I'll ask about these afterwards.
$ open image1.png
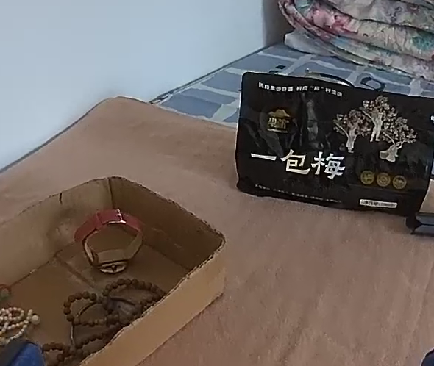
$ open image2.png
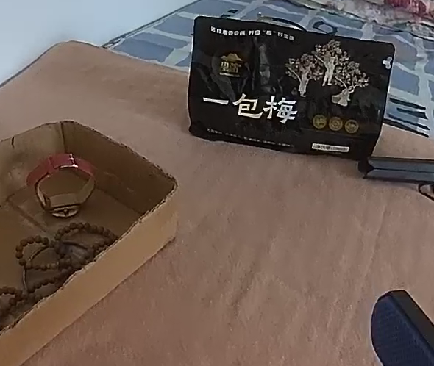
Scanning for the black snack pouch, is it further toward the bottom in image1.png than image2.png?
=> yes
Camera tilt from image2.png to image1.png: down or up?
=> up
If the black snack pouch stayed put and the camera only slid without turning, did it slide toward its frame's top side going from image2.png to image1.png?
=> yes
